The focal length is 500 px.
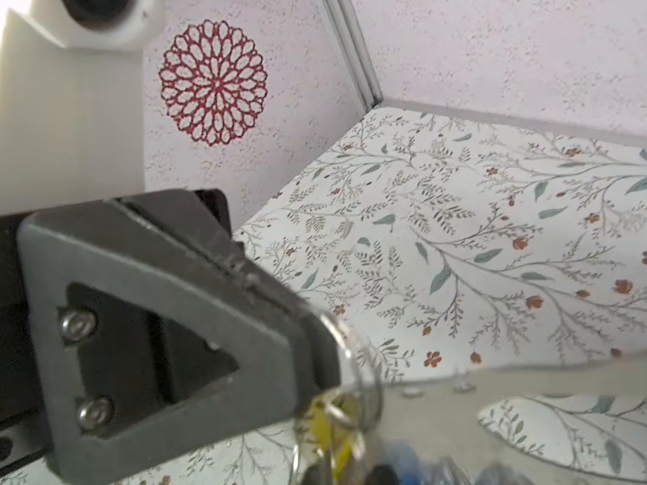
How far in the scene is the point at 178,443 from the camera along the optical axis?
0.118 m

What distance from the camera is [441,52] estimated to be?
2.372 feet

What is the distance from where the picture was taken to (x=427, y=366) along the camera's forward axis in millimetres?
455

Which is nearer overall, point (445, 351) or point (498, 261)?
point (445, 351)

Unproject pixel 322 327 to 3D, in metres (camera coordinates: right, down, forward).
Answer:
(0.000, 0.015, 0.100)

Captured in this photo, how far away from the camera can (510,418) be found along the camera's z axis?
39.3 cm

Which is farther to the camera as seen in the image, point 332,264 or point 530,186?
point 332,264

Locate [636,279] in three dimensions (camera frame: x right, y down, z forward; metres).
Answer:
(0.274, 0.029, 0.426)

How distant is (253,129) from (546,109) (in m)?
0.439

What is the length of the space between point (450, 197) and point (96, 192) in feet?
1.640

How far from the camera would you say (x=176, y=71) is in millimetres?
707

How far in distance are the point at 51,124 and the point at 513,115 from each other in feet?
2.204

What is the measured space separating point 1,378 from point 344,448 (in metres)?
0.091

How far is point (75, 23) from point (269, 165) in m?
0.717

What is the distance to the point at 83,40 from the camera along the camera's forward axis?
130mm

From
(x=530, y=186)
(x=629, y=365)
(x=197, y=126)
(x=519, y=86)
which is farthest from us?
(x=197, y=126)

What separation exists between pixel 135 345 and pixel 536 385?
1.154ft

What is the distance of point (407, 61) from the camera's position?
79.6 centimetres

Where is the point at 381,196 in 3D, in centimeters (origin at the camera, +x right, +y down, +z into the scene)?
(7.9, -6.0, 66.3)

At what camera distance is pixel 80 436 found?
0.129 metres

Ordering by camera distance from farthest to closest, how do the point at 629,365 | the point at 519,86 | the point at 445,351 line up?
the point at 519,86
the point at 445,351
the point at 629,365

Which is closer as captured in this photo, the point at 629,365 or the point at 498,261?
the point at 629,365

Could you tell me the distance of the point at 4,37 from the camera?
0.127 m
